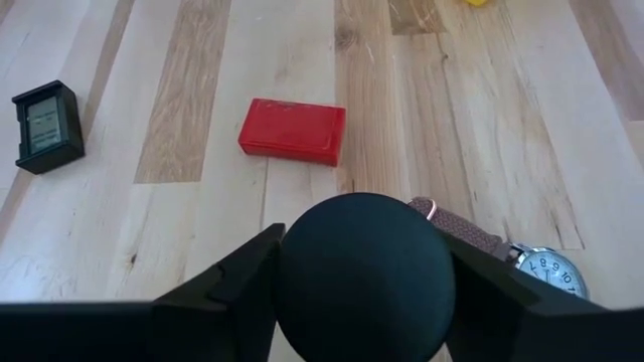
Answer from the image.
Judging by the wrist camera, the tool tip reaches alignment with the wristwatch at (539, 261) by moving down.
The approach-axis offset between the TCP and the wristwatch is 3.6 cm.
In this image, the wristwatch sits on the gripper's right.
